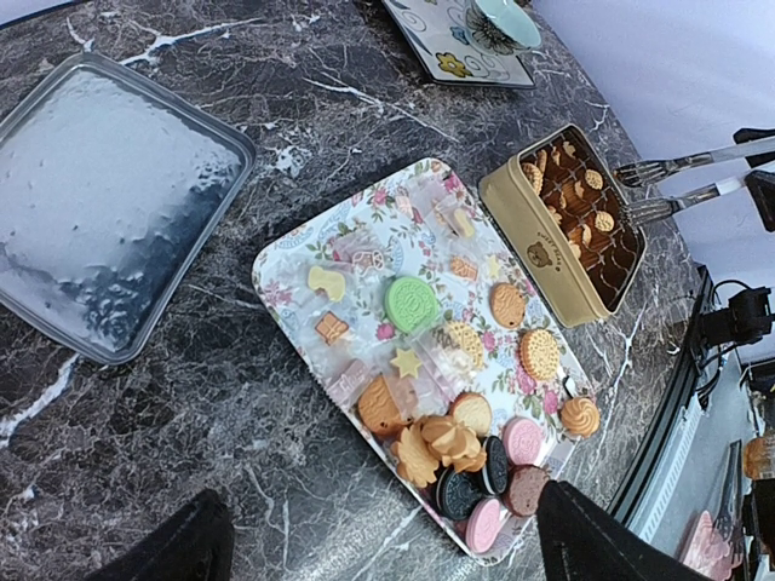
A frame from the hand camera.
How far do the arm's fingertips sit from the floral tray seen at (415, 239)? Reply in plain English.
About 26.3cm from the floral tray seen at (415, 239).

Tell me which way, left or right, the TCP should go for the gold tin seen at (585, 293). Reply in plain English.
It's right for the gold tin.

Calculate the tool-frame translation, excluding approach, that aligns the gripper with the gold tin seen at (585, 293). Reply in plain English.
You'd move 19.1cm to the right and 5.9cm down.

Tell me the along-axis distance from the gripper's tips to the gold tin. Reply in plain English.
Looks like 26.4cm.

